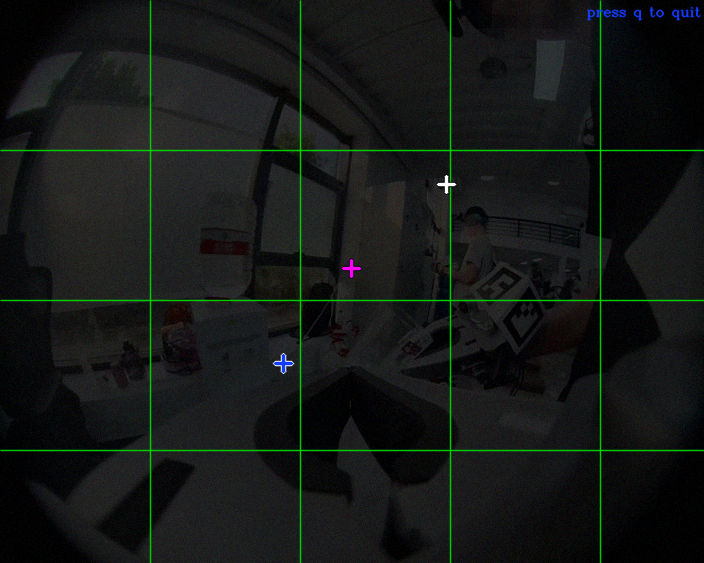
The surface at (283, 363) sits 1.1 m from the camera.
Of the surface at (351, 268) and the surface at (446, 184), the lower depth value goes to the surface at (351, 268).
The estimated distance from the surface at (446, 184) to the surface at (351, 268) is 7.1 m.
